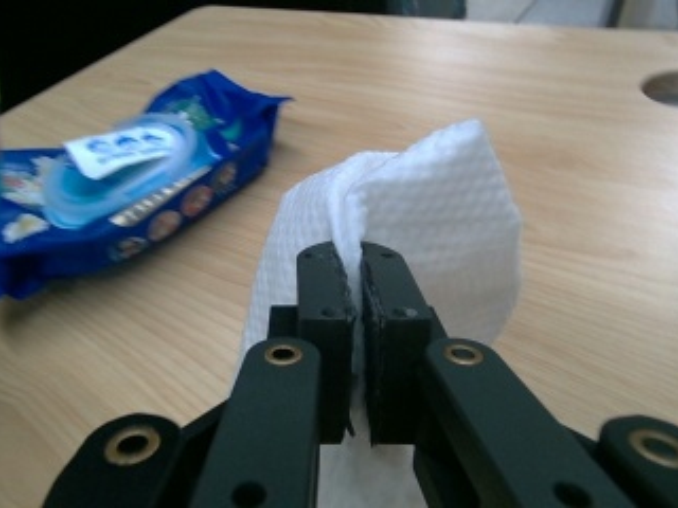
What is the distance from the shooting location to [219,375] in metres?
0.20

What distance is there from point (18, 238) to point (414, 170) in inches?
8.63

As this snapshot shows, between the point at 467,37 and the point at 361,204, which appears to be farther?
the point at 467,37

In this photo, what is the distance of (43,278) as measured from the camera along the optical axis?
0.24m

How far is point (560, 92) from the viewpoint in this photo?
1.078ft

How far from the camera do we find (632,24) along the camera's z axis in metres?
1.41

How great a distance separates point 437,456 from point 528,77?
347 mm

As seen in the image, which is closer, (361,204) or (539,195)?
(361,204)

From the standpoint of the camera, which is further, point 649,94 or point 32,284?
point 649,94

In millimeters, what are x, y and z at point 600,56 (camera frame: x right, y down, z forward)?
(194, -147, 353)

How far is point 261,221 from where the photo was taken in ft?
0.91

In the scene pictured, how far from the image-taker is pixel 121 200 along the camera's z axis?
0.843 feet

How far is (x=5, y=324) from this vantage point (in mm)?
244

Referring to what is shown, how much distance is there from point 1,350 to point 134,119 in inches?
6.60

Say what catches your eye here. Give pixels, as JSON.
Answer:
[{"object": "wipe", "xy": [422, 223]}]

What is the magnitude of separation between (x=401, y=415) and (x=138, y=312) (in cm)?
19.9

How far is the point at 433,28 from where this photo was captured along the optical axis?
1.427 ft

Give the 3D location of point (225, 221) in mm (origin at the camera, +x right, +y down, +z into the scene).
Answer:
(-70, -20, 280)
